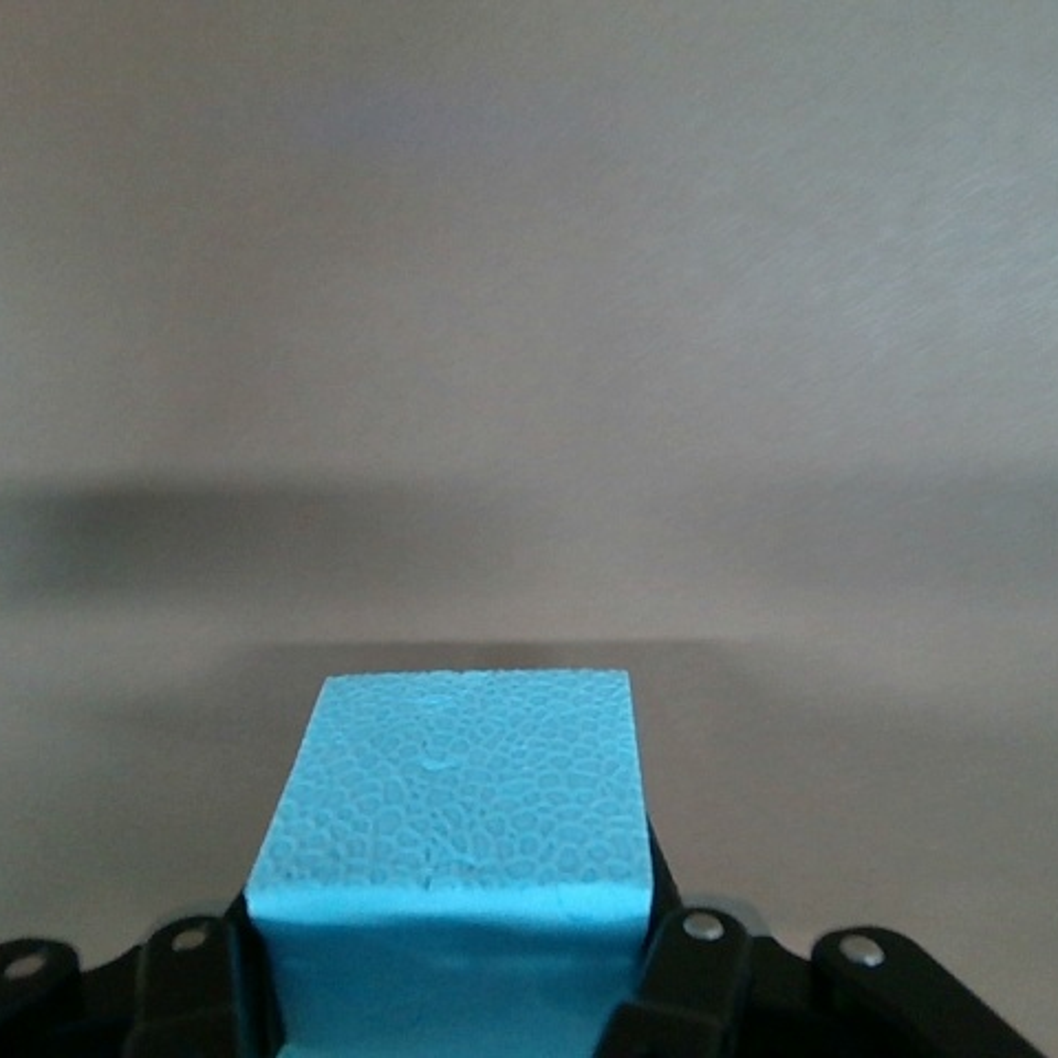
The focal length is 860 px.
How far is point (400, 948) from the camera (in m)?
0.116
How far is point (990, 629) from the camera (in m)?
0.215
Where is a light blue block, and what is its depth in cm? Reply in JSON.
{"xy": [450, 882], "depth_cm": 11.6}
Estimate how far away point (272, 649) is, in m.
0.228
